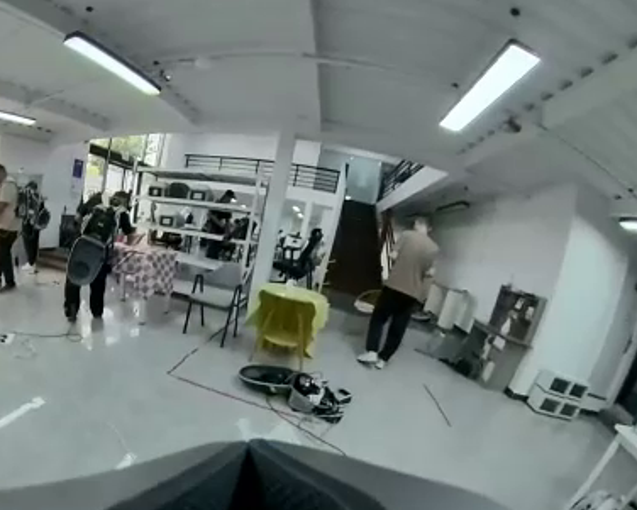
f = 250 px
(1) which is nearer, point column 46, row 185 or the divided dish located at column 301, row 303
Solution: Not in view
